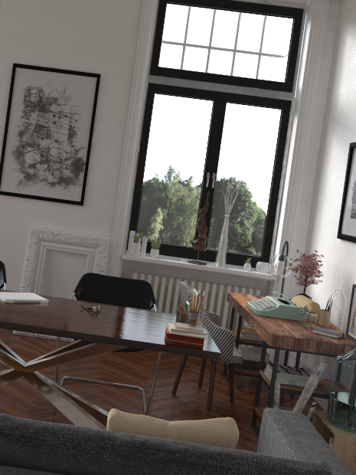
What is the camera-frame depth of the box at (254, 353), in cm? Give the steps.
Edge pixels: (238, 349), (272, 354)
True size across the line of sight ≈ 30.4 cm
Size in the image = √((272 - 238)² + (354 - 349)²) = 34 px
Focal length ≈ 680 px
Distance = focal length × true size / size in the image = 680 × 30.4 / 34 = 608.0 cm
